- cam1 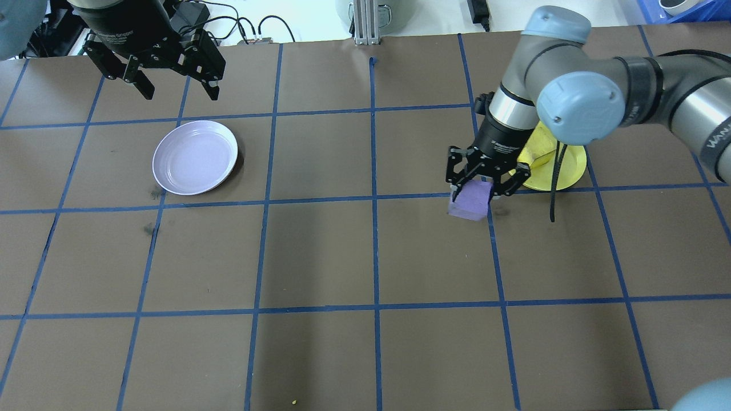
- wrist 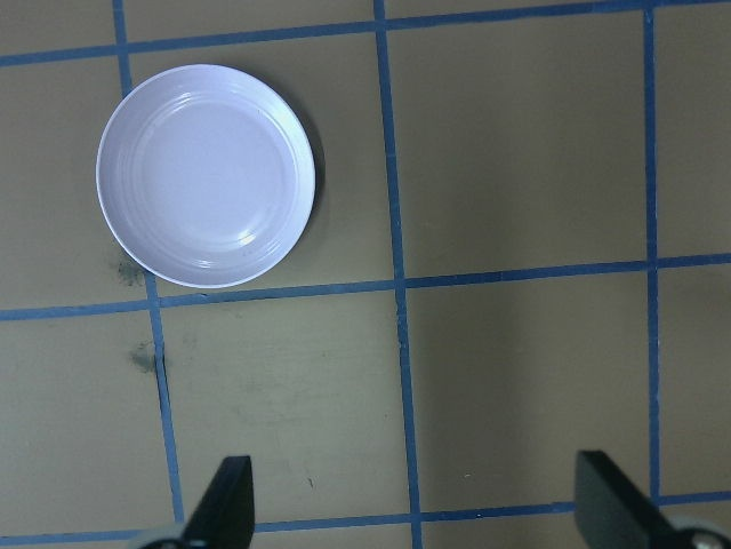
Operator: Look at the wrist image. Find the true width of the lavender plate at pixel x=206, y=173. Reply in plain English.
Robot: It measures about 19.8 cm.
